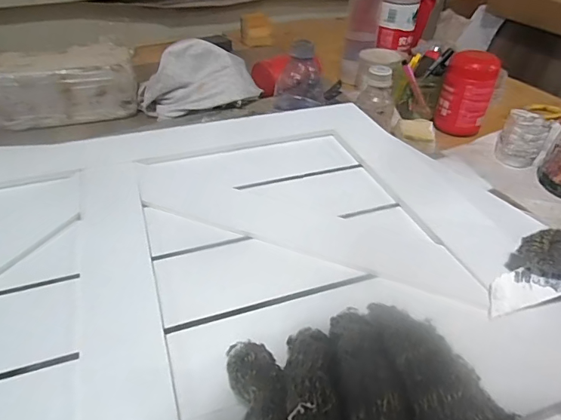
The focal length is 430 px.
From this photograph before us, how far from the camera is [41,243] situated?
24.1 cm

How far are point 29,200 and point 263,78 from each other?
59.1 centimetres

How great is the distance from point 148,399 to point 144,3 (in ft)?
3.809

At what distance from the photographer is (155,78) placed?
73.8cm

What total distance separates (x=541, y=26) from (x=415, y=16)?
62.1 cm

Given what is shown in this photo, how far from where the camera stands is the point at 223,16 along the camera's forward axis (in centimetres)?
121.8

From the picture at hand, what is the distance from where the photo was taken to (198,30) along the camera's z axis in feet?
4.079

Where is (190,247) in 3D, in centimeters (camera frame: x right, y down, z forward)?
(-5.0, 2.1, 24.0)

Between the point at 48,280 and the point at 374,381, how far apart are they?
0.170m

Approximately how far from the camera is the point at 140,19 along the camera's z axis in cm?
113.7

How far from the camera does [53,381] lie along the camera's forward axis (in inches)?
6.89

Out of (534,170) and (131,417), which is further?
(534,170)

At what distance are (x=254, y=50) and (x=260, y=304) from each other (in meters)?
0.995

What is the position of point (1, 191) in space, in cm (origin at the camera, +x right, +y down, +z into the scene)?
(-18.0, -1.2, 27.5)

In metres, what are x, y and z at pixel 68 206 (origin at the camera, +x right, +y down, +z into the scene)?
(-0.131, -0.002, 0.265)

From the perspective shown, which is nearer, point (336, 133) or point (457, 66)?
point (336, 133)

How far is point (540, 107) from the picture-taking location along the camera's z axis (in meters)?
0.887

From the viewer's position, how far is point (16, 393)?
17.1 centimetres

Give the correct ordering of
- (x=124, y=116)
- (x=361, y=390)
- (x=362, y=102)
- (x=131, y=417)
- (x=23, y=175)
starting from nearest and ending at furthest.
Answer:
(x=361, y=390), (x=131, y=417), (x=23, y=175), (x=362, y=102), (x=124, y=116)

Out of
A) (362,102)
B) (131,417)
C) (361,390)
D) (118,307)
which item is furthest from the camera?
(362,102)

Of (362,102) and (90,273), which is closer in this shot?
(90,273)

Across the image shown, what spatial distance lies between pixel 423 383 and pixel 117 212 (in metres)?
0.199

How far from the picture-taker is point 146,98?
0.754m
